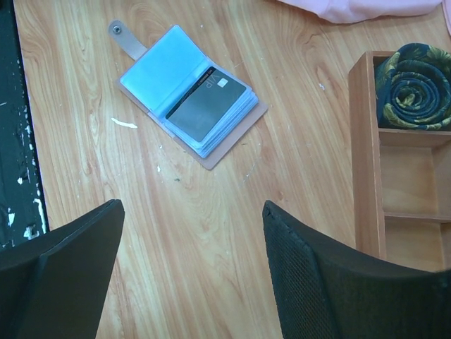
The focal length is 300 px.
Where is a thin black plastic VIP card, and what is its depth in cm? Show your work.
Position in the image: (215, 92)
Opposite edges: (182, 130), (228, 76)
Span in pixels = √((228 − 182)² + (130 − 76)²) = 71 px
Physical span ≈ 8.4 cm
Distance from the camera = focal length × physical span ÷ span in pixels = 300 × 8.4 ÷ 71 = 35.5 cm
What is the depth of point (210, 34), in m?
0.386
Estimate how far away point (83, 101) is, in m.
0.374
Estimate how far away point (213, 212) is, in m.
0.336
